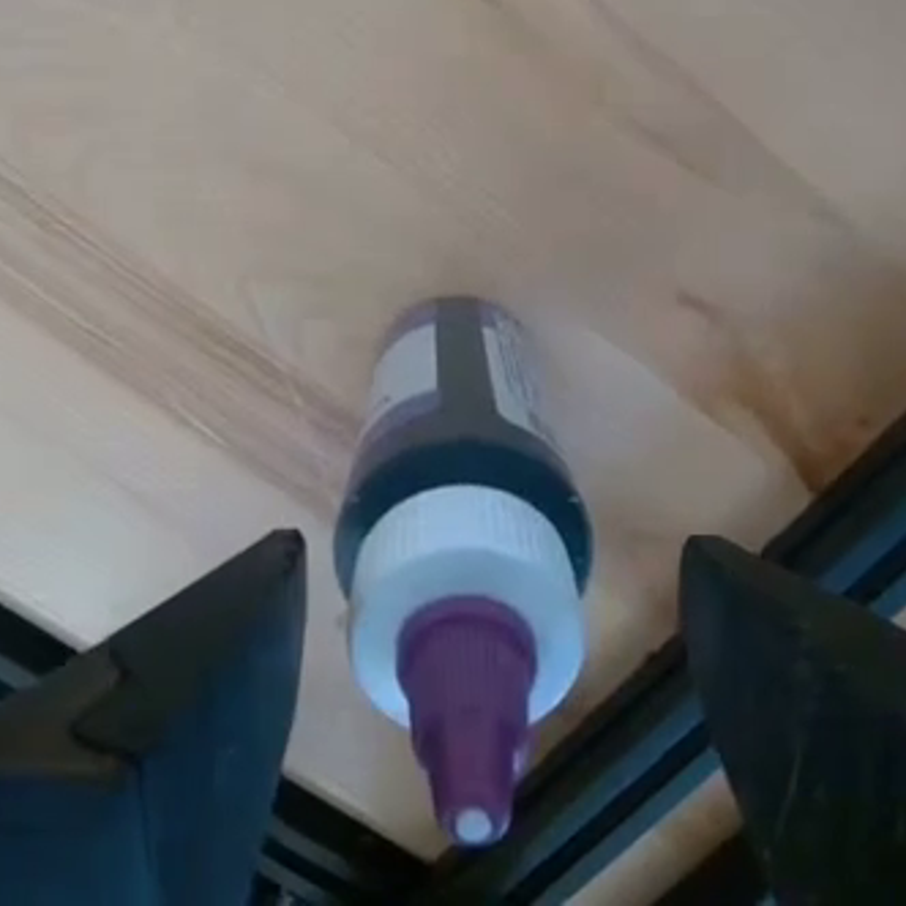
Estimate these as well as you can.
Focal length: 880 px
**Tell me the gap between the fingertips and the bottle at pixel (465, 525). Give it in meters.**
0.021 m

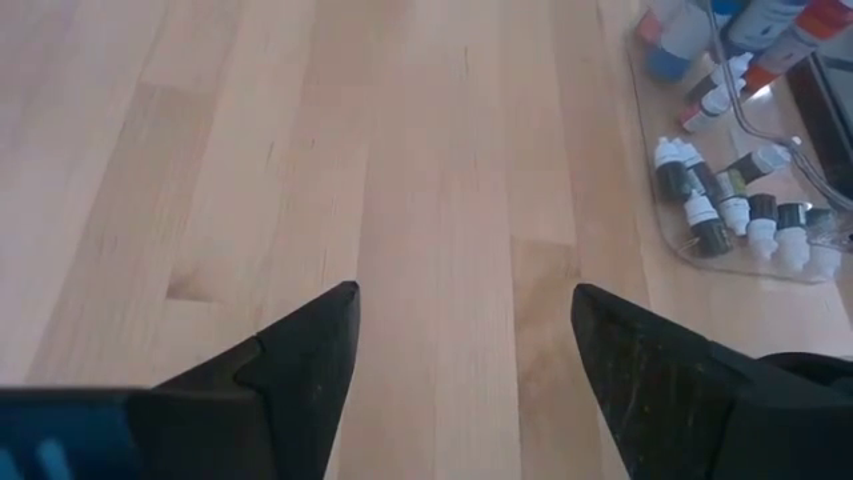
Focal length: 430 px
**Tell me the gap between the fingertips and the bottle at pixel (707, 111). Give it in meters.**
0.310 m

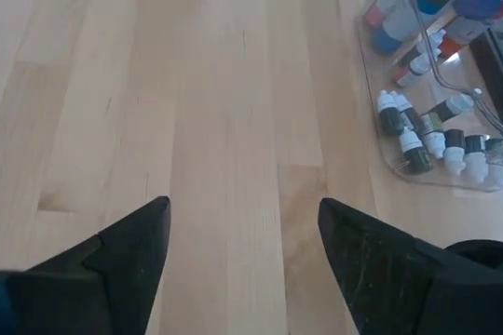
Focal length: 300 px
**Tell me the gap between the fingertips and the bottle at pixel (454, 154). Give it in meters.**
0.291 m

